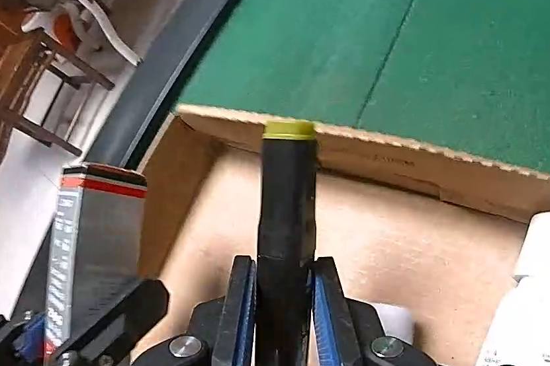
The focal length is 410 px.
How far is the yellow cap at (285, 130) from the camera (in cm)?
11.5
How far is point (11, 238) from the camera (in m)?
1.742
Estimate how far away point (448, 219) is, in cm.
14.9
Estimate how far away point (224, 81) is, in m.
0.249
